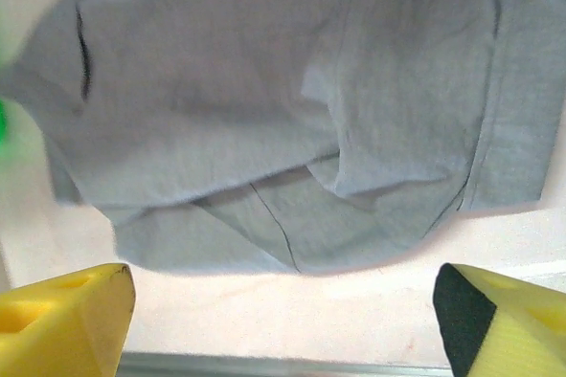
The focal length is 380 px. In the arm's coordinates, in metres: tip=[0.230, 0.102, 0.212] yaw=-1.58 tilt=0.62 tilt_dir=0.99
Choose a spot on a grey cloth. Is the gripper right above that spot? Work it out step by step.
Grey cloth: at (275, 96)
Going straight down, the gripper lands at: (429, 165)
Offset right in the image ≈ -0.128 m
Offset up in the image ≈ 0.046 m
Image right, in the arm's axes = (cos(yaw), sin(yaw)) = (cos(-1.58), sin(-1.58)) = (-0.009, -1.000)
Image up, in the arm's axes = (-sin(yaw), cos(yaw)) = (1.000, -0.009)
Move = offset right × image right + offset up × image up = -0.128 × (-0.009, -1.000) + 0.046 × (1.000, -0.009) = (0.047, 0.128) m
Target = tip + move = (0.230, 0.102) + (0.047, 0.128) = (0.277, 0.230) m
Distance to move = √(0.047² + 0.128²) = 0.136 m
Lined up (within 0.02 m)? 0.136 ≥ 0.02, so no
